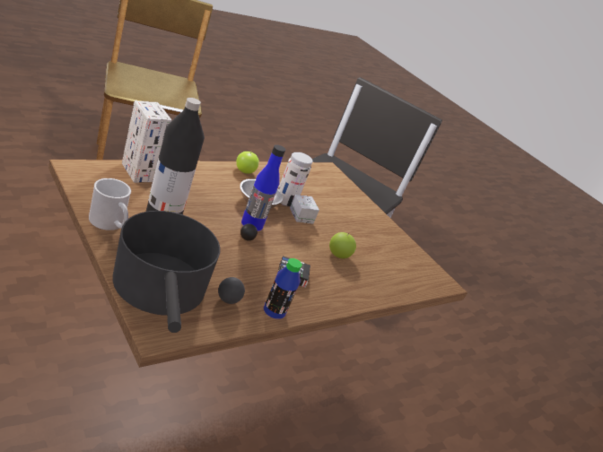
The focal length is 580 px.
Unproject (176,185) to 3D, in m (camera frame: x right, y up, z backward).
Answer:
(-0.286, 0.093, -1.320)

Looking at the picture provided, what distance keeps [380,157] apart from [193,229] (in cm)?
156.1

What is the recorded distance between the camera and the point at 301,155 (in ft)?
5.307

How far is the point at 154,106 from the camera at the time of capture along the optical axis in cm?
146.8

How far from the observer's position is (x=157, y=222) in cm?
123.5

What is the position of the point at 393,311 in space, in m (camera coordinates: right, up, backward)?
(0.227, -0.212, -1.446)

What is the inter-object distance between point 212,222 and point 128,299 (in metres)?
0.385

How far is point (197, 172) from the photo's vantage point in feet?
5.402

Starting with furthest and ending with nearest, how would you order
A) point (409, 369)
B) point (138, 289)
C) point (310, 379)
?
point (409, 369) > point (310, 379) > point (138, 289)

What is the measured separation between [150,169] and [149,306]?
48.9 centimetres

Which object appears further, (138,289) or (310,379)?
(310,379)

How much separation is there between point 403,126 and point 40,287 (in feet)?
5.283

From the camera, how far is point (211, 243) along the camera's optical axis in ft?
4.018

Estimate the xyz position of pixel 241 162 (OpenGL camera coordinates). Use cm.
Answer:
(-17.6, 18.6, -170.2)

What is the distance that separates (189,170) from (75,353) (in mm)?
937

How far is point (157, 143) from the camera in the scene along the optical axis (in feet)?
4.776

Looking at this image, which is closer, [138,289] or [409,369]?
[138,289]

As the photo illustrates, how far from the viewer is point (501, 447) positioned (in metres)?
2.227

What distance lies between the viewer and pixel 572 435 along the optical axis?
2426 mm

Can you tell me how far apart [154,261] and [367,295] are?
522mm

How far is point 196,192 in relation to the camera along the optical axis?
1556 mm

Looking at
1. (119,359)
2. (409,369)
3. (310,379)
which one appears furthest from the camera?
(409,369)
